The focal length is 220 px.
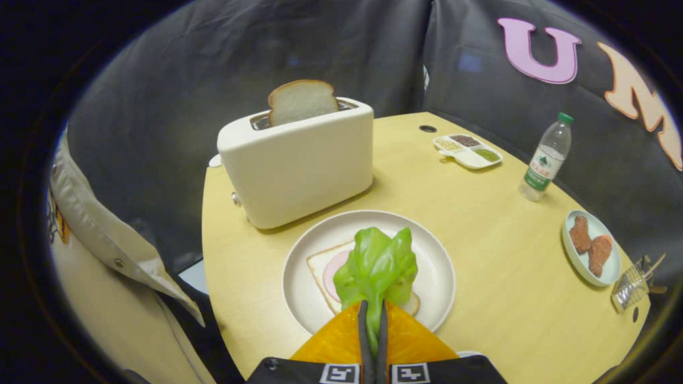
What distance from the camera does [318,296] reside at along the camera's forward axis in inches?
8.91

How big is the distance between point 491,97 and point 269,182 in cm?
73.1

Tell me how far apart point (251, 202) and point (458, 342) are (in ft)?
1.10

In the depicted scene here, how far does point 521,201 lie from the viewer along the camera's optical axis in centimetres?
34.1

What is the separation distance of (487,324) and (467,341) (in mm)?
38

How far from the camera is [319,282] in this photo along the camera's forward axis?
0.752 ft

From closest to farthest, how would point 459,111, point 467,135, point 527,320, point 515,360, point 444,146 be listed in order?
point 515,360, point 527,320, point 444,146, point 467,135, point 459,111

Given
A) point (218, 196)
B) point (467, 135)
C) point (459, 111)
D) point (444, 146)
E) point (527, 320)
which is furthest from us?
point (459, 111)

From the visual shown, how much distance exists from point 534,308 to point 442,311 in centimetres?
16.1

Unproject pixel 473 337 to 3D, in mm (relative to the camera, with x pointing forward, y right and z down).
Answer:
(171, 152, 196)

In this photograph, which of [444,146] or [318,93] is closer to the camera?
[318,93]

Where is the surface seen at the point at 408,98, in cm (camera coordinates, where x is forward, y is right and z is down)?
(83.0, 26.1, -46.3)

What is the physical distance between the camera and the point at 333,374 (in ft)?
0.17

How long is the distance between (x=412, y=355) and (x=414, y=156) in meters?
0.48

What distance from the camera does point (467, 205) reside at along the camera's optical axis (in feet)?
1.15

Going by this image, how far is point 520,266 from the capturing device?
235 millimetres

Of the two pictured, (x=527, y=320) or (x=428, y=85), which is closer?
(x=527, y=320)

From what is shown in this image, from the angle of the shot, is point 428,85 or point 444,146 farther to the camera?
point 428,85

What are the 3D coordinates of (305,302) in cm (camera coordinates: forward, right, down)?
(22.0, -4.6, 14.1)

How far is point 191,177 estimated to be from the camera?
0.74m

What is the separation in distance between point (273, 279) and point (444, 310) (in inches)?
8.57

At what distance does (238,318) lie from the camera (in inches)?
8.53

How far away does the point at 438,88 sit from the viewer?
72.4 cm
